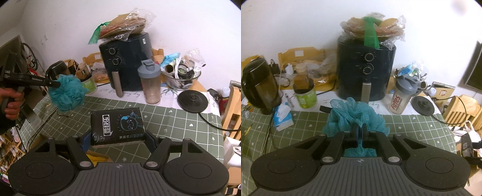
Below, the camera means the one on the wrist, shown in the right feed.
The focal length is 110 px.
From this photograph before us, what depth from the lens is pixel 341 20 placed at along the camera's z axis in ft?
1.869

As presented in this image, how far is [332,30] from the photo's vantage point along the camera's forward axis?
2.012ft

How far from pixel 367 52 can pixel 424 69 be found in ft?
1.525

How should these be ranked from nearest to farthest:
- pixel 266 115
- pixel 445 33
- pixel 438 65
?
pixel 266 115 → pixel 445 33 → pixel 438 65

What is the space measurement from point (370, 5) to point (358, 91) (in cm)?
55.2

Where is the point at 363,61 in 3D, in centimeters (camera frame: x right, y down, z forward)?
(1.0, -14.2, 39.2)

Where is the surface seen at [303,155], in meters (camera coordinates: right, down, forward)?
(-0.038, 0.037, 0.061)

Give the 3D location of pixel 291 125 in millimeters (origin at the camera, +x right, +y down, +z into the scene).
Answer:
(-297, 108, 411)

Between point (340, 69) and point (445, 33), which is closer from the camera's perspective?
point (340, 69)

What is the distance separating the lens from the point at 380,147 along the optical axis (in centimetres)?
7.5

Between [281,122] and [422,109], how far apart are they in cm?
68.3

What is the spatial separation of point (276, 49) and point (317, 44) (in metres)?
0.379

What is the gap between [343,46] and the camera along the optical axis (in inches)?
14.73

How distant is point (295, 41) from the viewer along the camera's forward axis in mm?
638

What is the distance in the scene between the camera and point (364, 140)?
0.095 m

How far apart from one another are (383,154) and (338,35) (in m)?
0.755

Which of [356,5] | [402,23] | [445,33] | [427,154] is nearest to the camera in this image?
[427,154]

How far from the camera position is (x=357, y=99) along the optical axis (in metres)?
0.515

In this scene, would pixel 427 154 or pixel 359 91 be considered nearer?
pixel 427 154

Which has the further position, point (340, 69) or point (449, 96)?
point (449, 96)

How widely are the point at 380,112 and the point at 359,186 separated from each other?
1.594ft

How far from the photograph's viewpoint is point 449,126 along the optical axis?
588mm

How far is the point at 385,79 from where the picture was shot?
0.475 metres
